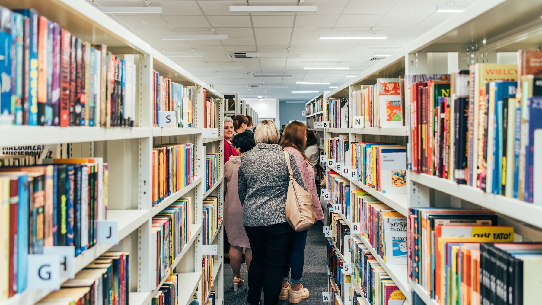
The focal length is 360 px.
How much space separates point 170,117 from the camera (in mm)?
1508

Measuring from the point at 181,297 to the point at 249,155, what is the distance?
1056mm

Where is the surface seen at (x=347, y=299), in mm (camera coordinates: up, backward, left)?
(-1010, -2449, -527)

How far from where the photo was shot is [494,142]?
2.59 ft

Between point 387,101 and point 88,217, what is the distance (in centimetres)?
135

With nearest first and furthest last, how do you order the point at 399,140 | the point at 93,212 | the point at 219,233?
the point at 93,212 → the point at 399,140 → the point at 219,233

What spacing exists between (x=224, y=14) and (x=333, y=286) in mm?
4511

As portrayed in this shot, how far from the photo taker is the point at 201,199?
7.52ft

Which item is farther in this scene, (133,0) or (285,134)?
(133,0)

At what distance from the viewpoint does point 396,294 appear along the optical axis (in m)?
1.57

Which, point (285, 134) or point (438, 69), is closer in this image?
point (438, 69)

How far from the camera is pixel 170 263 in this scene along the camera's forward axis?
161cm

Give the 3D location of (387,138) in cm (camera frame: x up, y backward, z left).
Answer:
(9, -227, -74)

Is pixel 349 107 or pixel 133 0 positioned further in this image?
pixel 133 0

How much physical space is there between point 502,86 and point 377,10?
5384 millimetres

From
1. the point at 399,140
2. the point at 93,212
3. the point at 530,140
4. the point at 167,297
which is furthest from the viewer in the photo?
the point at 399,140

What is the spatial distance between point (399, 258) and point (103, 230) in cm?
125

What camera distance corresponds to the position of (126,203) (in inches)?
52.2

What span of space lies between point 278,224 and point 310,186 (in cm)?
83

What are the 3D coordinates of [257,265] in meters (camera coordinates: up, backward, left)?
(-0.85, -2.67, 0.10)

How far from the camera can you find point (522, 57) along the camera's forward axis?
0.73m

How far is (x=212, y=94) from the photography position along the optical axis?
121 inches

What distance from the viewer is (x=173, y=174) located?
1.69 meters
